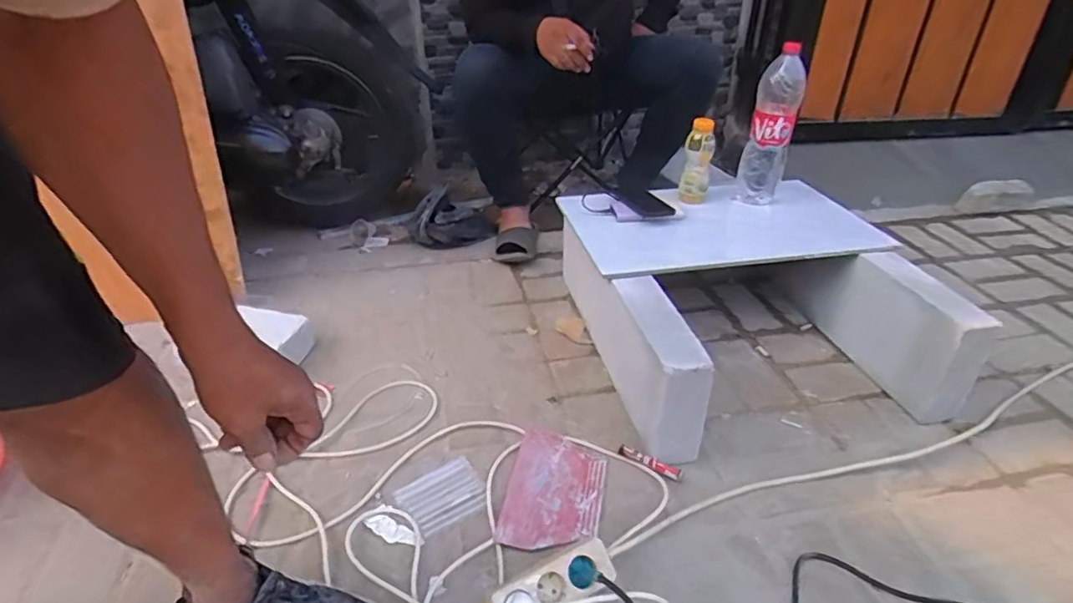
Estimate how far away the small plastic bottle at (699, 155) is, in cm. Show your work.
Edges: (704, 117), (690, 204)
True size ≈ 18.6 cm
Size in the image = sqrt((704 - 690)^2 + (204 - 117)^2) = 88 px
Focal length ≈ 590 px
Depth = focal length * true size / size in the image = 590 * 18.6 / 88 = 124.7 cm
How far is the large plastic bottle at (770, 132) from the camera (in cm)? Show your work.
Edges: (794, 40), (750, 204)
True size ≈ 35.3 cm
Size in the image = sqrt((794 - 750)^2 + (204 - 40)^2) = 170 px
Depth = focal length * true size / size in the image = 590 * 35.3 / 170 = 122.5 cm
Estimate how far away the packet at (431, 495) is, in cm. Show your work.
Edges: (374, 533), (478, 474)
True size ≈ 17.6 cm
Size in the image = sqrt((478 - 374)^2 + (533 - 474)^2) = 120 px
Depth = focal length * true size / size in the image = 590 * 17.6 / 120 = 86.5 cm
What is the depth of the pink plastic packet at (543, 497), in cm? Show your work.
Edges: (557, 433), (524, 550)
True size ≈ 18.3 cm
Size in the image = sqrt((557 - 524)^2 + (550 - 433)^2) = 122 px
Depth = focal length * true size / size in the image = 590 * 18.3 / 122 = 88.5 cm
